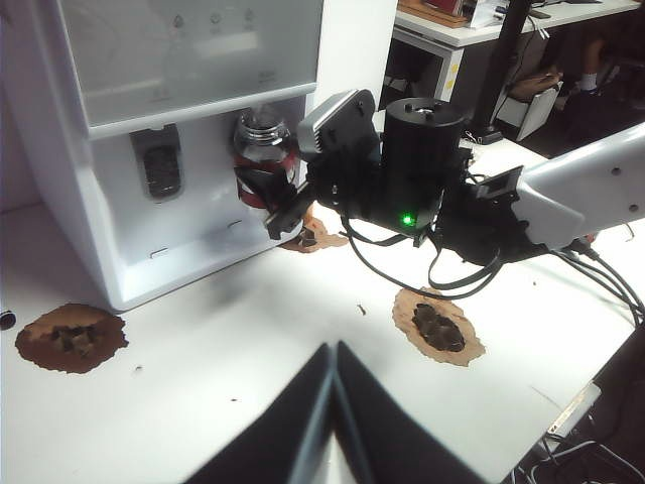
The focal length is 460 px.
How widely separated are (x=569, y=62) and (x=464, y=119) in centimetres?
301.3

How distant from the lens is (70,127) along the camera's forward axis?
364 millimetres

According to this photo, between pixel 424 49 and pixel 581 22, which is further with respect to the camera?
pixel 581 22

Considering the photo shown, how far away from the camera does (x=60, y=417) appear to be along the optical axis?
16.10 inches

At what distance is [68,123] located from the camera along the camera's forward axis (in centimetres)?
36.2

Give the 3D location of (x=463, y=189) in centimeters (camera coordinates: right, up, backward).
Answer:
(9.8, 4.1, -34.1)

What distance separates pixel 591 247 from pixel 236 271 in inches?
19.51

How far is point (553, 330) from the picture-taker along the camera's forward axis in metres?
0.543

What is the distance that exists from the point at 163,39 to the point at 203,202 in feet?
0.710

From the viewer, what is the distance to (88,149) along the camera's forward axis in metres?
0.386

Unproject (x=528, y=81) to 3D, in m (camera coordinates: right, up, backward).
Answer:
(1.007, 0.830, -2.348)

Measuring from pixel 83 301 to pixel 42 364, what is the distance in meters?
0.081

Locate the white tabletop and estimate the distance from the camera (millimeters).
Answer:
(242, 334), 494 millimeters

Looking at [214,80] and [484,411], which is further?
[484,411]

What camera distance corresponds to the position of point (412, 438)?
65 mm

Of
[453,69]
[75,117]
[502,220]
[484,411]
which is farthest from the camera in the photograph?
[453,69]

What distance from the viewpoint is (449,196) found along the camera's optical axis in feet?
1.125

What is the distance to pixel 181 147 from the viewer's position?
17.97 inches
